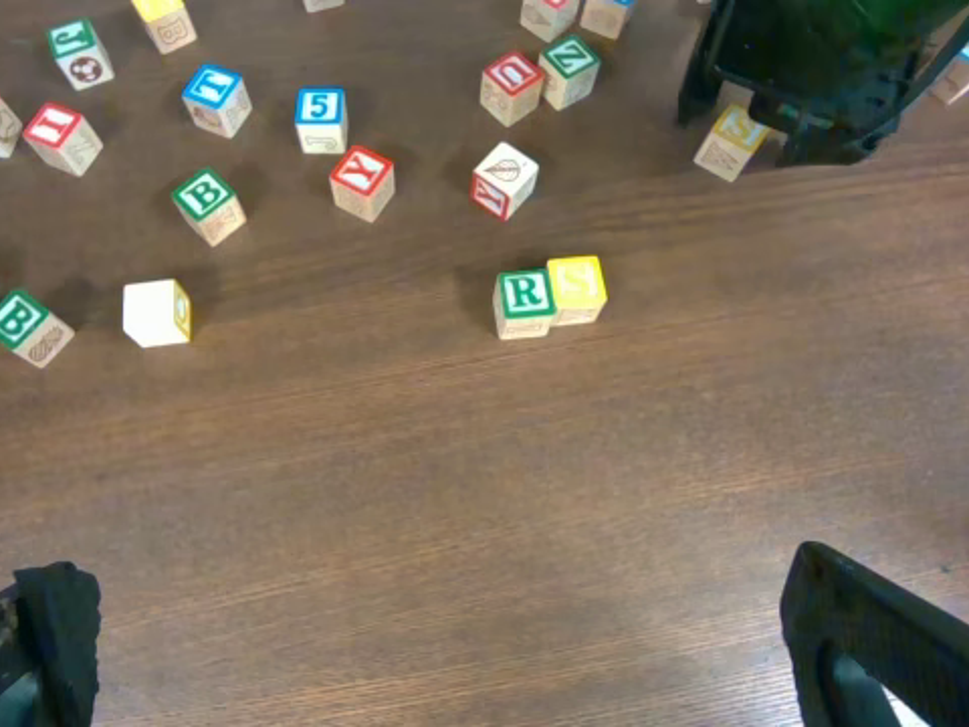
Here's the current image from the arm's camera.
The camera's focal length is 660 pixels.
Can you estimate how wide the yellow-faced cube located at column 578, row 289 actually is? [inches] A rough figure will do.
about 1in
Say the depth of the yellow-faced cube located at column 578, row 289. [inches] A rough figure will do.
about 15in
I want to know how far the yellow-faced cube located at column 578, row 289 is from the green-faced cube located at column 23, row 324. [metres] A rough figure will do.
about 0.32m
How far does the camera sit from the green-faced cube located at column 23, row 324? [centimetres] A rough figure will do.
about 38cm
